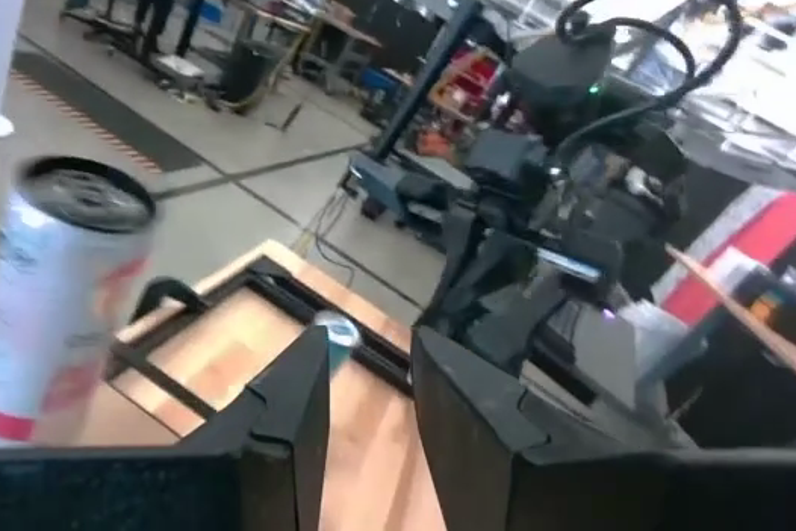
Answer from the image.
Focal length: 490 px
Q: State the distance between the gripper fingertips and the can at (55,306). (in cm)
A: ~14.7cm
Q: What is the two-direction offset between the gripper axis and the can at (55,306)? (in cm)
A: 12.0cm left, 2.7cm down
